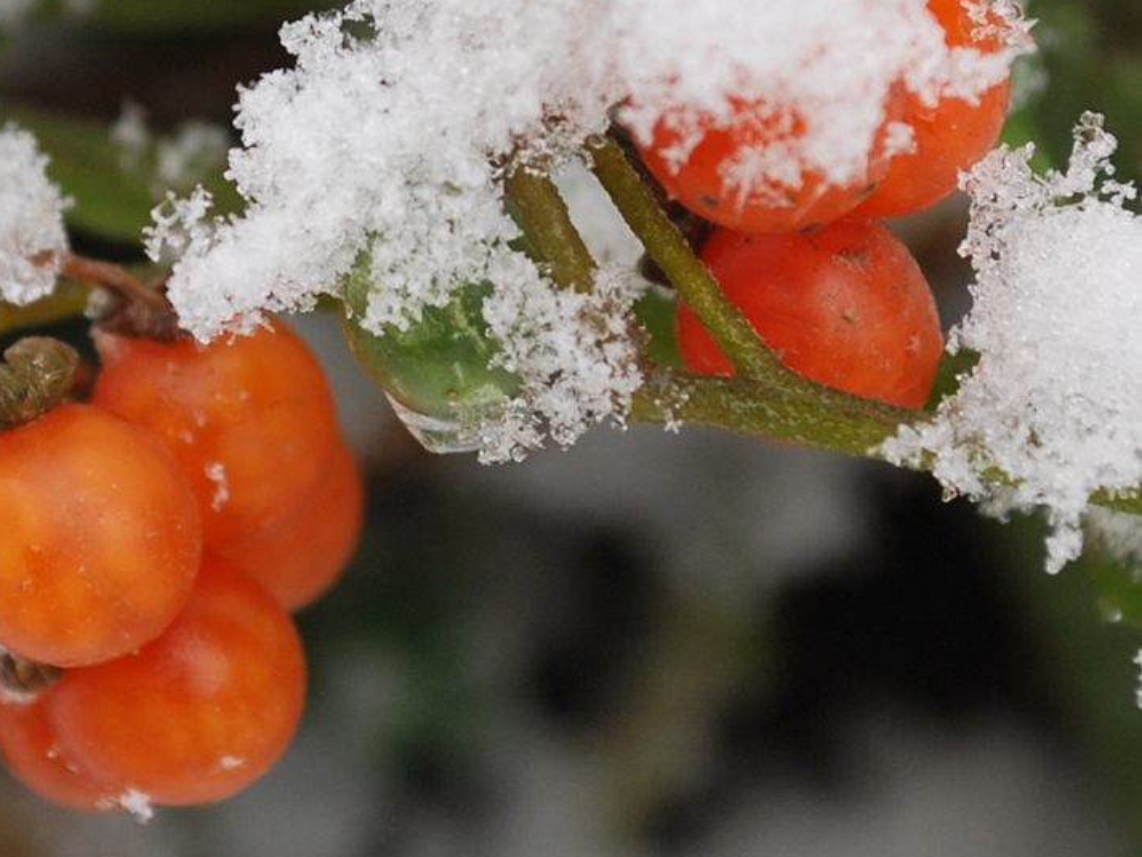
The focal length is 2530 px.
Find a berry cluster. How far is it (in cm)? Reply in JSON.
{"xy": [159, 566], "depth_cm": 8.3}
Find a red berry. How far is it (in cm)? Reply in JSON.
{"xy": [953, 112], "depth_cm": 7.8}
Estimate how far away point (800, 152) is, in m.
0.075
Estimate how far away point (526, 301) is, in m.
0.080
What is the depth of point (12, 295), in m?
0.092
